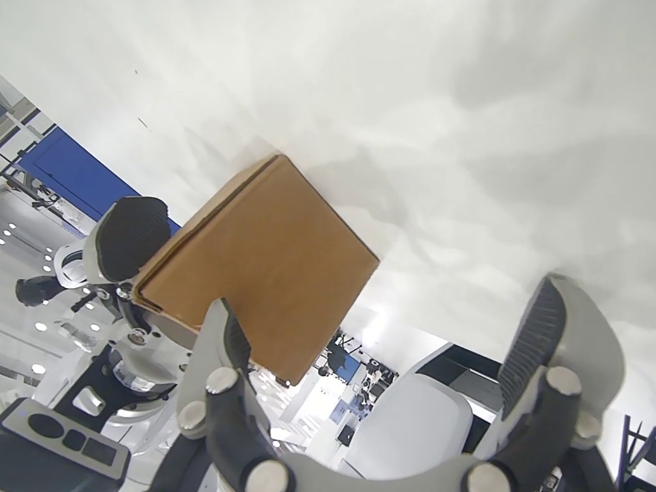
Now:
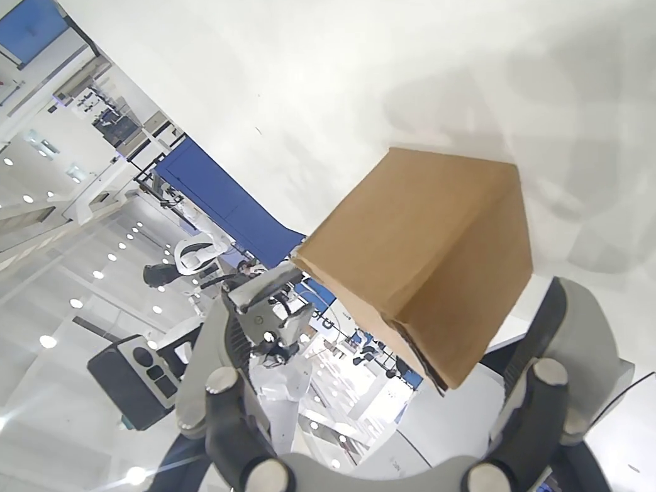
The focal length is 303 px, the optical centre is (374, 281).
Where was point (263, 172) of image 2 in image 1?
[157, 173]
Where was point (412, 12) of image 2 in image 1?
out of view
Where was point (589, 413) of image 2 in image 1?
on the gripper
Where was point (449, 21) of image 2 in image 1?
out of view
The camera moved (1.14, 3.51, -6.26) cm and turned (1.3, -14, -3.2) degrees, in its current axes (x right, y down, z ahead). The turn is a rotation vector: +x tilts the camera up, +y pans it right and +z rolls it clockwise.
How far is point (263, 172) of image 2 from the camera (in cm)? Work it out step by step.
Same point in image 1: (157, 173)
Lens distortion: too large to triangulate
Estimated depth ≈ 41.0 cm
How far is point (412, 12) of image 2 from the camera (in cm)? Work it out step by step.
Same point in image 1: out of view, so can't triangulate
Estimated depth ≈ 9.3 cm
